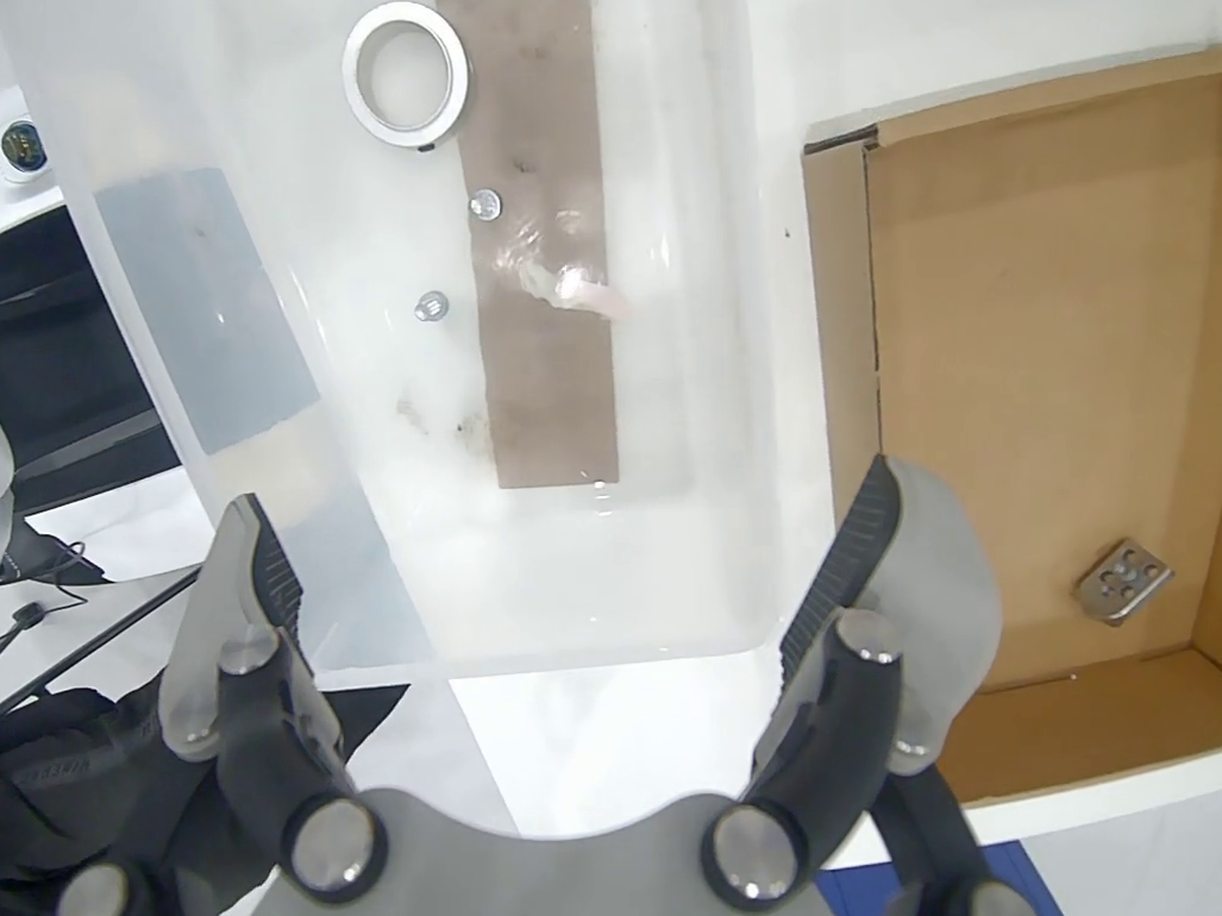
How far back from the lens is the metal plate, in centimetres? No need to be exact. Approx. 28 cm
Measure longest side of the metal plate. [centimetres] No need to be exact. Approx. 4 cm
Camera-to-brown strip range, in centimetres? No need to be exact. Approx. 24 cm
